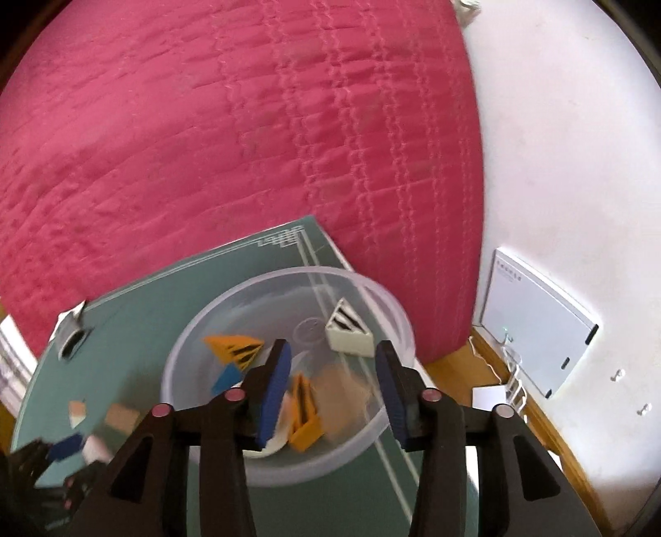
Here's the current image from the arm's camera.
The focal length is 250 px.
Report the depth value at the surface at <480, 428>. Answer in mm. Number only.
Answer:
63
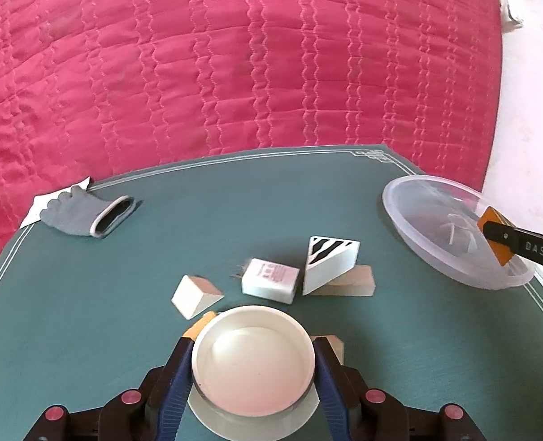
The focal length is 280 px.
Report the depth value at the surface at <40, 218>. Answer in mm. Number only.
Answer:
366
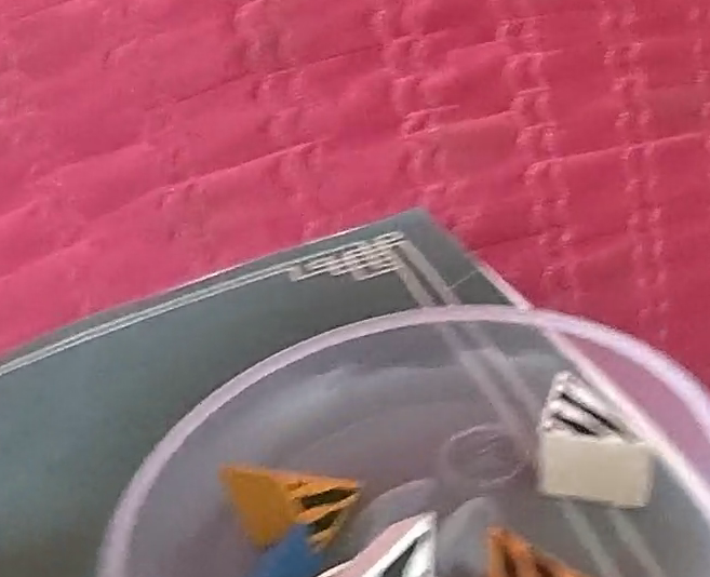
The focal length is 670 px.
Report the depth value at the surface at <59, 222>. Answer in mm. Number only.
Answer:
507
